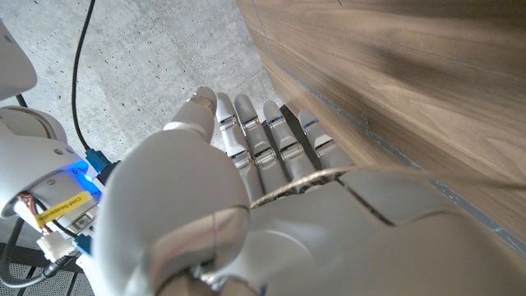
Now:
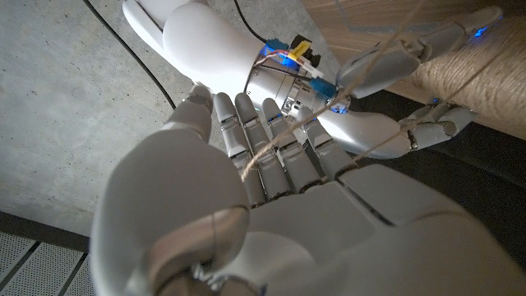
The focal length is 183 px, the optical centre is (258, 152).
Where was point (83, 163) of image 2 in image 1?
out of view
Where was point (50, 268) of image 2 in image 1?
out of view
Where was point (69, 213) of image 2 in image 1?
out of view
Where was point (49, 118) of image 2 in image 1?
out of view
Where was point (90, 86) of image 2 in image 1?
out of view
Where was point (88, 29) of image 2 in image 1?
out of view
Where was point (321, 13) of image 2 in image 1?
[256, 36]
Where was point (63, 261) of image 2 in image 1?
out of view
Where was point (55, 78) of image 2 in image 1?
out of view
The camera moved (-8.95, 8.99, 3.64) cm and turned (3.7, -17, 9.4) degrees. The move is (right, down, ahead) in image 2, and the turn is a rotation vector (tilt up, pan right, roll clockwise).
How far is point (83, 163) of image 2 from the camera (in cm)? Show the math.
In image 1: out of view, so can't triangulate
Estimated depth ≈ 84.5 cm
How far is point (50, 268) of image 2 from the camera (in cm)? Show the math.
In image 1: out of view, so can't triangulate
Estimated depth ≈ 88.9 cm
